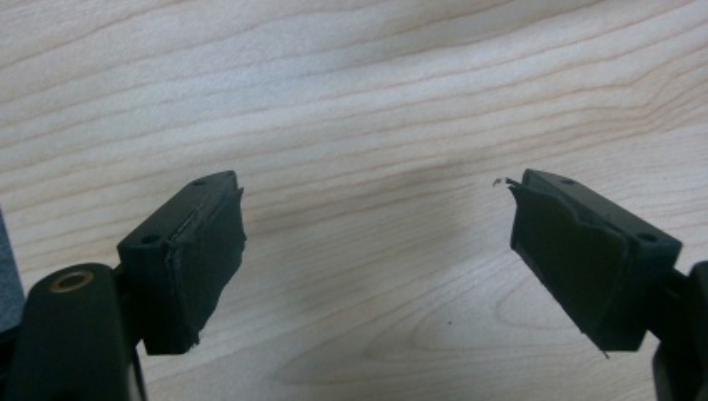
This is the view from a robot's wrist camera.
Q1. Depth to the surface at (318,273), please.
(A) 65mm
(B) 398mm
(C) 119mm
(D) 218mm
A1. C

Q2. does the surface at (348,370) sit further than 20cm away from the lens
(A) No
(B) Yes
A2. A

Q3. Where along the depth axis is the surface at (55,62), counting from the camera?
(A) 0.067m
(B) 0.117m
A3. B

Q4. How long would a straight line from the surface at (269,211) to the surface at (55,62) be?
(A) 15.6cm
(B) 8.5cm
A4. B

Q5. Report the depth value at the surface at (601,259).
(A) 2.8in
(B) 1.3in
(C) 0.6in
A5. A

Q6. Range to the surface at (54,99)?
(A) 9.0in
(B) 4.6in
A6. B

